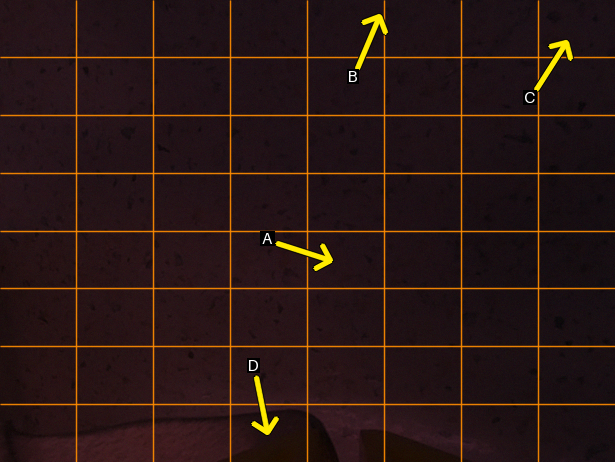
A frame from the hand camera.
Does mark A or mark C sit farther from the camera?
mark A

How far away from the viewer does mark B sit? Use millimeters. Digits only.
109

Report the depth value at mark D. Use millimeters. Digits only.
114

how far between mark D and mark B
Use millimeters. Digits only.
95

